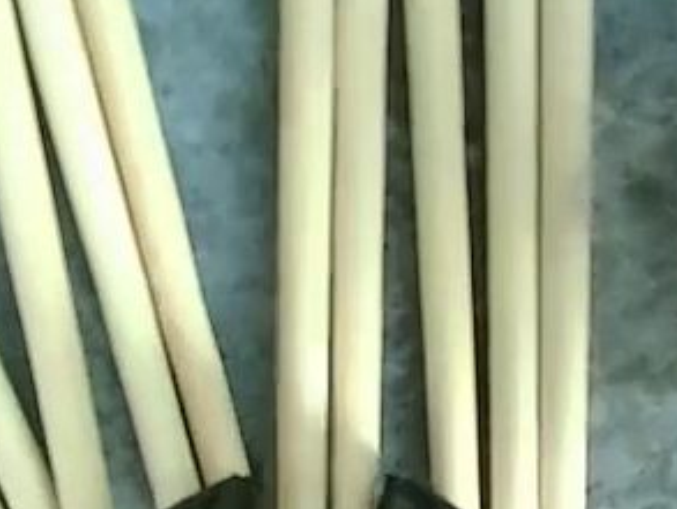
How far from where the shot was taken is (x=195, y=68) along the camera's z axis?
0.117 m

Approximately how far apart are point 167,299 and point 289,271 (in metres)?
0.014

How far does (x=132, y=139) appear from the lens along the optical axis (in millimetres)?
114

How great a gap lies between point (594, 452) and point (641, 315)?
0.72 inches

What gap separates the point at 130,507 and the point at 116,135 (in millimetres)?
46

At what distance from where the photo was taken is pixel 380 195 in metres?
0.120

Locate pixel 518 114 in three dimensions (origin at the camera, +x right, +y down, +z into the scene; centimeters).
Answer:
(2.0, -1.5, 11.5)

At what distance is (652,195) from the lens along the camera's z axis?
12.4cm

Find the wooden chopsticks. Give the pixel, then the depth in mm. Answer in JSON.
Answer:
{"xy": [509, 102], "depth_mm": 115}

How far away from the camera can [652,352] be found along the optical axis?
0.419 feet

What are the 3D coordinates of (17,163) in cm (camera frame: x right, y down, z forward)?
(-3.5, -1.0, 11.3)

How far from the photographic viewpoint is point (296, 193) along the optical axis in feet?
0.384

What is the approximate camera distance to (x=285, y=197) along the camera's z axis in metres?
0.118

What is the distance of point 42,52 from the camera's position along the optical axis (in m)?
0.112

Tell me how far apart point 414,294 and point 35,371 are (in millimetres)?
45
